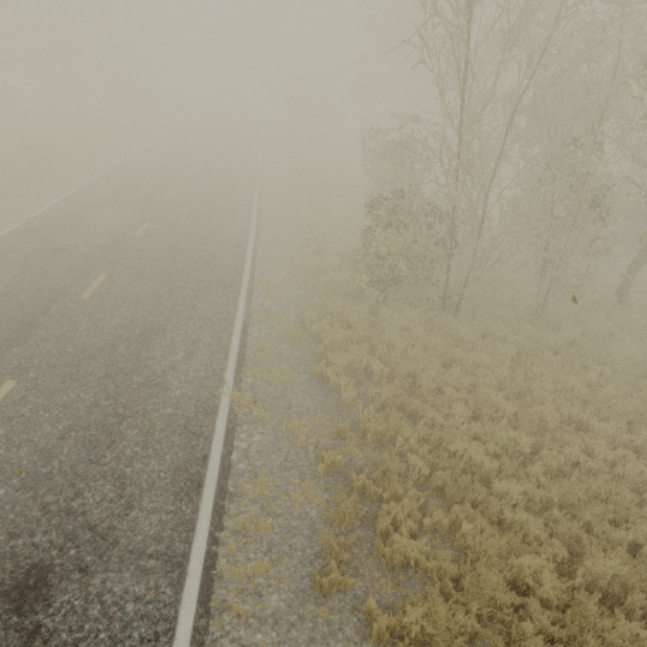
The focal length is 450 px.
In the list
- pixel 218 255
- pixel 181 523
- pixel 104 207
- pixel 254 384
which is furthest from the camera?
pixel 104 207

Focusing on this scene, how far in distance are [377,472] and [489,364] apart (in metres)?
5.34

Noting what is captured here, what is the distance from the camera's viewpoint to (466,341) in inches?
462

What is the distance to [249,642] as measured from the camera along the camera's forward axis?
5108 millimetres

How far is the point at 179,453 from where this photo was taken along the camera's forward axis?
7455 mm

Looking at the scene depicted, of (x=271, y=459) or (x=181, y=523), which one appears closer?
(x=181, y=523)

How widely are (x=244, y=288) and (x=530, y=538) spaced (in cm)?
999

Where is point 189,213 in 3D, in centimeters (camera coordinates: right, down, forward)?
(-524, -432, 1921)

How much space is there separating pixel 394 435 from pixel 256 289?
7.09 m

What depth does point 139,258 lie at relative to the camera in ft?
47.1

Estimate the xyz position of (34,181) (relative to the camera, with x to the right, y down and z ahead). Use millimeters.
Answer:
(-12171, -5918, 21375)

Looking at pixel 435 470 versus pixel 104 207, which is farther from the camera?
pixel 104 207

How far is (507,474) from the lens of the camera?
24.9 ft

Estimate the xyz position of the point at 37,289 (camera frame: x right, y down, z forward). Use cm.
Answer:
(-682, -75, 1187)

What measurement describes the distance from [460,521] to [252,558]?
3.30 m

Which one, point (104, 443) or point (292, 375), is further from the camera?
point (292, 375)

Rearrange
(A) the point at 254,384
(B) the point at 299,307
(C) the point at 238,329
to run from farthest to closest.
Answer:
(B) the point at 299,307, (C) the point at 238,329, (A) the point at 254,384

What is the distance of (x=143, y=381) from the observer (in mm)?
9013

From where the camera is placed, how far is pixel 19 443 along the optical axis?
286 inches

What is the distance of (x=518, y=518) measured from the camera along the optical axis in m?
6.84

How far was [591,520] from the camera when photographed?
278 inches

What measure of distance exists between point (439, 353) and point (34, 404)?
8270mm
